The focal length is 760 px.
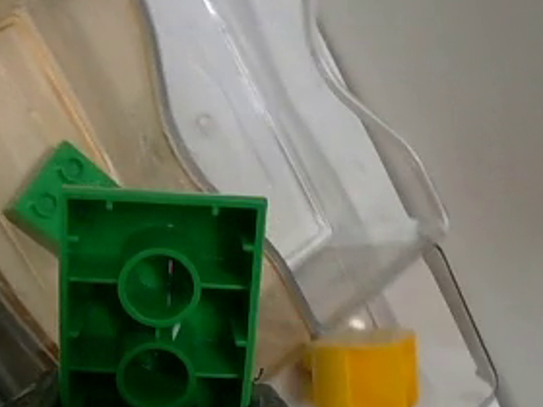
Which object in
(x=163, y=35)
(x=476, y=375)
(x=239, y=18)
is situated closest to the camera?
(x=163, y=35)

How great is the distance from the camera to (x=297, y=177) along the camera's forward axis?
1.161 feet

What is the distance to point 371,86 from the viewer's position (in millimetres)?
370

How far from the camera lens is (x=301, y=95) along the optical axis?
36.1 cm

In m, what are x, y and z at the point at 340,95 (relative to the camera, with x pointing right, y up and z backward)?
(0.031, 0.049, -0.372)

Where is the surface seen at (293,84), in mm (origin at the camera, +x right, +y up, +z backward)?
(9, 53, -359)

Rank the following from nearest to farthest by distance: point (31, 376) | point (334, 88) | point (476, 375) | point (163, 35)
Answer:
point (31, 376)
point (163, 35)
point (334, 88)
point (476, 375)

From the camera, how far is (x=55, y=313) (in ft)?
0.920

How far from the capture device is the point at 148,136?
27.1 centimetres

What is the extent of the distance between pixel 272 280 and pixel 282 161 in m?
0.095

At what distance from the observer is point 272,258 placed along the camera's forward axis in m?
0.265

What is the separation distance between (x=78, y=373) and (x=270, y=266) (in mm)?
138

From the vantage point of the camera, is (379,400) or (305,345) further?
(379,400)

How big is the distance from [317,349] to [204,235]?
189 millimetres

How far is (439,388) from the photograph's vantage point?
15.46 inches

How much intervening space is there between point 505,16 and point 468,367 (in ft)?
0.612

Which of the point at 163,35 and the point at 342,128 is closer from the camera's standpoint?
the point at 163,35

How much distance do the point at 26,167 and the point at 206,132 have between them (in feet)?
0.266

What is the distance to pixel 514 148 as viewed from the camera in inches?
12.96

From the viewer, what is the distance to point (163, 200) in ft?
0.413

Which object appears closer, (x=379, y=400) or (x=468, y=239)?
(x=379, y=400)

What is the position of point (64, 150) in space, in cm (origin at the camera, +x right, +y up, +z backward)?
(-7.4, 1.9, -27.0)
